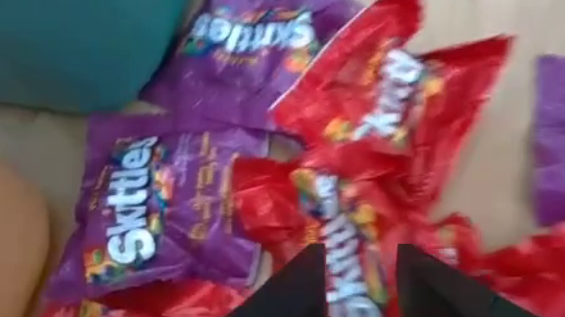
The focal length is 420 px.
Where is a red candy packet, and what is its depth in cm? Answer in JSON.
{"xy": [384, 95], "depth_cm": 15.3}
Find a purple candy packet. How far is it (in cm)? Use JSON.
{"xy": [159, 232], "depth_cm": 14.2}
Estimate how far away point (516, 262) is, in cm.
14.1
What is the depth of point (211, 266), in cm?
14.5
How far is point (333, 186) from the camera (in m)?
0.14
